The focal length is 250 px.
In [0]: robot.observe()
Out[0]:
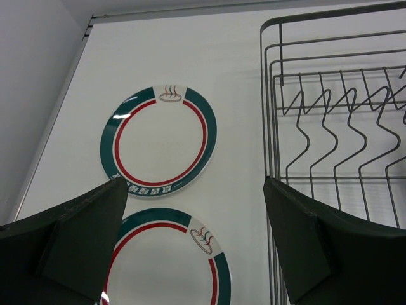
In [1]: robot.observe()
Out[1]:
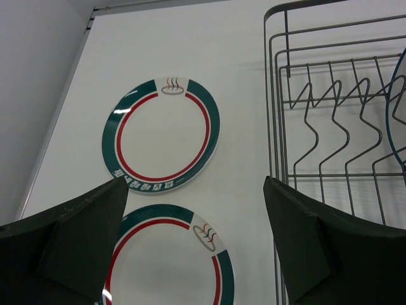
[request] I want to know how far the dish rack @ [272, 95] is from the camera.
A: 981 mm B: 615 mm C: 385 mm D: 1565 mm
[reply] C: 385 mm
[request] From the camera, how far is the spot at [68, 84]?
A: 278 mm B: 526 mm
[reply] B: 526 mm
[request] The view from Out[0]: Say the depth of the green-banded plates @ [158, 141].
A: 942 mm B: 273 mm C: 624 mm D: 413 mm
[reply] D: 413 mm
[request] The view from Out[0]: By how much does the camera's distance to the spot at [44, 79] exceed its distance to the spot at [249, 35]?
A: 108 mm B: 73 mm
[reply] A: 108 mm
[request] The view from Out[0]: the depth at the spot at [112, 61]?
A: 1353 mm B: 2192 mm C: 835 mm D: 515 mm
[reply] D: 515 mm
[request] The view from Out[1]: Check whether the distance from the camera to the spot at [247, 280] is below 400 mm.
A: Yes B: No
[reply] A: Yes
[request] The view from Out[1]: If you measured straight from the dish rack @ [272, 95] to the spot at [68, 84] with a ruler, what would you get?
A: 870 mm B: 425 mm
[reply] B: 425 mm
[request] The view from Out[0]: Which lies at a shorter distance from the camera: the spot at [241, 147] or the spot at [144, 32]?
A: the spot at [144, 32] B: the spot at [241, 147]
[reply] B: the spot at [241, 147]
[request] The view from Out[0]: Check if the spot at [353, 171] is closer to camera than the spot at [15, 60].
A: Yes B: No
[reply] A: Yes
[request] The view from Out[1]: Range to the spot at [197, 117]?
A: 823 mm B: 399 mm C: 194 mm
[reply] B: 399 mm
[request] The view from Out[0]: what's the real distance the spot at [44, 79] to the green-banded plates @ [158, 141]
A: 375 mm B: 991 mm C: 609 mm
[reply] A: 375 mm
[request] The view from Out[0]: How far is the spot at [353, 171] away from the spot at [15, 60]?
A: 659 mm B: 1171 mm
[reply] A: 659 mm
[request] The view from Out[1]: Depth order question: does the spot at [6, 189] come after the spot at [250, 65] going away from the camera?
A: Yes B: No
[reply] A: Yes
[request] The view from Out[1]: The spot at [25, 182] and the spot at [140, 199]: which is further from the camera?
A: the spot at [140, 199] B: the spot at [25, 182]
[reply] B: the spot at [25, 182]
